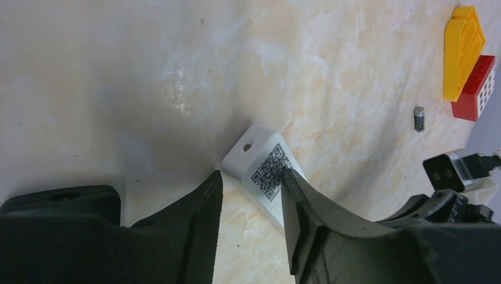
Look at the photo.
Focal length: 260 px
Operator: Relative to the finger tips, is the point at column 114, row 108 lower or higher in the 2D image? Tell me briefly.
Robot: In the 2D image, the point at column 114, row 108 appears higher than the finger tips.
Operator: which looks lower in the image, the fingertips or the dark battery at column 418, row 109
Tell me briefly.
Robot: In the image, the fingertips appear lower than the dark battery at column 418, row 109.
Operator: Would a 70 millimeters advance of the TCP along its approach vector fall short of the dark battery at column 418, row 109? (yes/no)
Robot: Yes
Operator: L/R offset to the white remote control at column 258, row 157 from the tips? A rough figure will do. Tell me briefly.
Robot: Best guess: 2 millimeters to the right.
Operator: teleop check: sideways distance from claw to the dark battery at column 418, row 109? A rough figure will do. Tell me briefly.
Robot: That's 204 millimeters to the right.
